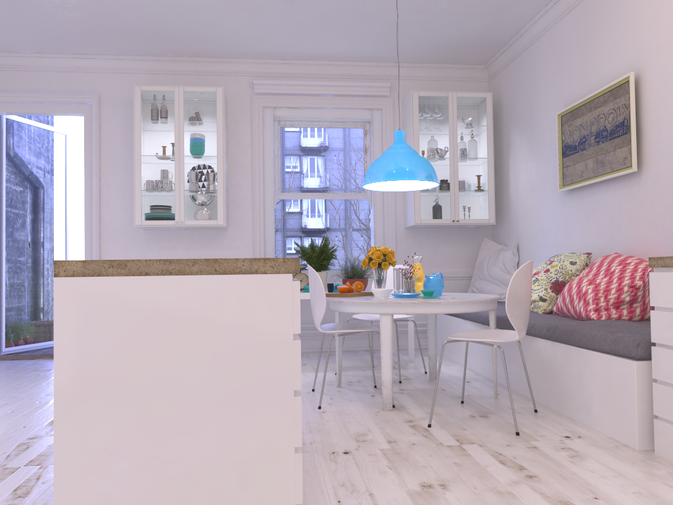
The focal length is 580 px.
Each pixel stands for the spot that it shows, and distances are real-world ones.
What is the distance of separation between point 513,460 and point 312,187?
4080 mm

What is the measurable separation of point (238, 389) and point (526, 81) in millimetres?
4614

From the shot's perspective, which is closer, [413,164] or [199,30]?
[413,164]

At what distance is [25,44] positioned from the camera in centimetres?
538

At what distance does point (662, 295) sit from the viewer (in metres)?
2.44

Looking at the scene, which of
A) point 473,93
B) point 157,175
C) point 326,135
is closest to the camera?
point 157,175

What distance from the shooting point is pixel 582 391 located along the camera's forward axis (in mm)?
2993

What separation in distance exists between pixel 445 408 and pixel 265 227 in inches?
122

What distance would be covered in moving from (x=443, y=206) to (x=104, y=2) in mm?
3425

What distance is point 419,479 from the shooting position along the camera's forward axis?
224 cm

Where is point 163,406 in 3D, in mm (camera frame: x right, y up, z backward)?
(-466, -415, -1568)

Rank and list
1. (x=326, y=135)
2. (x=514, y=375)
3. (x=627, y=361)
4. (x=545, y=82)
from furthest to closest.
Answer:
(x=326, y=135)
(x=545, y=82)
(x=514, y=375)
(x=627, y=361)

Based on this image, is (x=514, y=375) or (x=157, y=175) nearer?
(x=514, y=375)

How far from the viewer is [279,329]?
161 centimetres

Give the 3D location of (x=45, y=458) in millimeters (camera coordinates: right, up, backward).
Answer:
(-1275, -903, -2554)

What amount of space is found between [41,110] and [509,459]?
5.36 meters

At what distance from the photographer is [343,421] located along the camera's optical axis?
10.2 feet

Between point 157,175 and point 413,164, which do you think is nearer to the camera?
point 413,164

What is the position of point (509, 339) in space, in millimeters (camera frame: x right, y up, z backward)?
(921, -463, -3101)

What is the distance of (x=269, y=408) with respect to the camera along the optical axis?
1.60 m

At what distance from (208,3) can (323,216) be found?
16.2 feet

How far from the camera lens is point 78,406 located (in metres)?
1.54

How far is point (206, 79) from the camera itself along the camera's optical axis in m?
5.84
